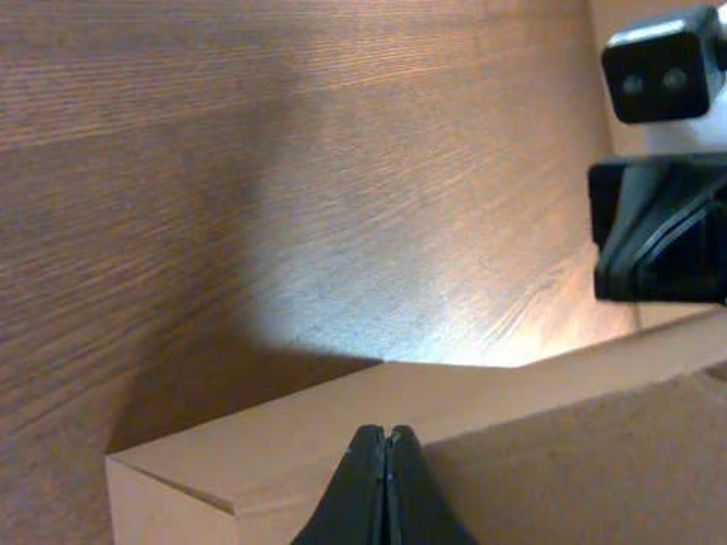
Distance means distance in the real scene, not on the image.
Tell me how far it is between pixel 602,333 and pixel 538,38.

44.3 cm.

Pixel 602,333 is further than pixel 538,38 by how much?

12.3 cm.

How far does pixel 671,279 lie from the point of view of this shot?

21.1 cm.

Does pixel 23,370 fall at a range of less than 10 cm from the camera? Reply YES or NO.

NO.

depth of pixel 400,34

39.4 cm.

